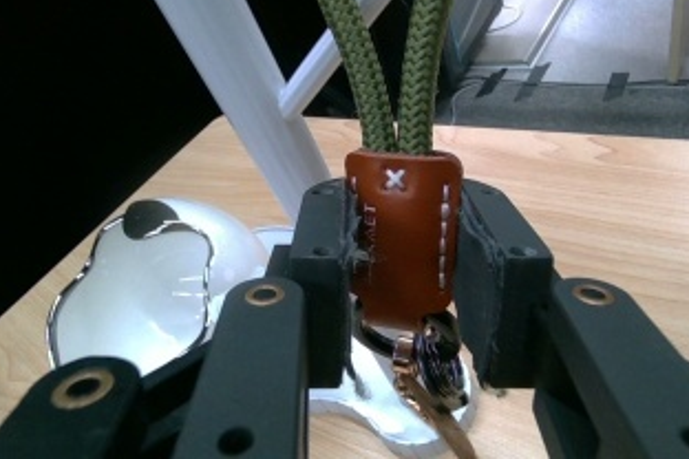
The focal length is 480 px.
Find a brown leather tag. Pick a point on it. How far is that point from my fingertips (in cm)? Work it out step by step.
Where the fingertips would meet: pixel (399, 221), depth ≈ 11.2 cm
Brown leather tag: pixel (405, 188), depth ≈ 9.2 cm
Forward = object depth − fingertip depth = 9.2 − 11.2 = -2.0 cm
Right of the fingertips ≈ 0.0 cm
Down from the fingertips ≈ -0.8 cm
Total distance = √(forward² + right² + down²) = √((-2.0)² + 0.0² + (-0.8)²) = 2.2 cm
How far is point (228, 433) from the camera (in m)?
0.048
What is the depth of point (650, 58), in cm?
142.5
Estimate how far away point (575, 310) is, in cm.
6.7
